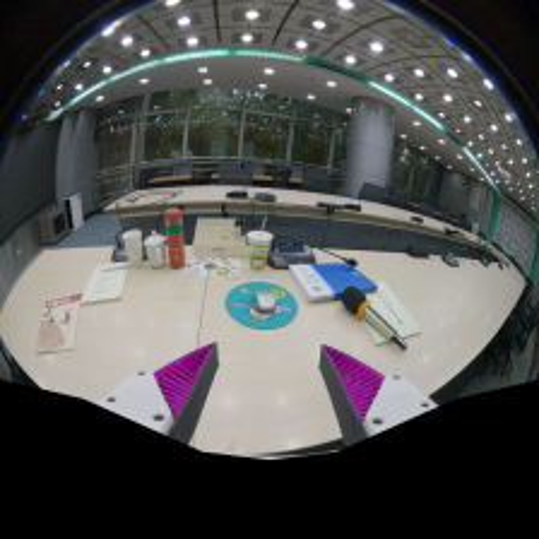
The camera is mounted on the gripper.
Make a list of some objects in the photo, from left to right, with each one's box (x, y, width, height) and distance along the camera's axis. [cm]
- white bottle: [123, 229, 19, 41]; 64.5 cm
- white bottle: [144, 231, 22, 39]; 67.8 cm
- red cylindrical bottle: [164, 209, 21, 61]; 66.4 cm
- colorful sticker sheet: [185, 257, 56, 22]; 79.4 cm
- beige cardboard box: [192, 219, 53, 38]; 87.4 cm
- teal round mouse pad: [226, 282, 72, 48]; 62.9 cm
- green and white cup: [248, 231, 26, 39]; 72.8 cm
- white computer mouse: [255, 291, 22, 22]; 59.6 cm
- blue and white book: [289, 262, 89, 39]; 73.7 cm
- black microphone: [342, 286, 65, 65]; 58.7 cm
- pale green booklet: [366, 282, 55, 62]; 66.4 cm

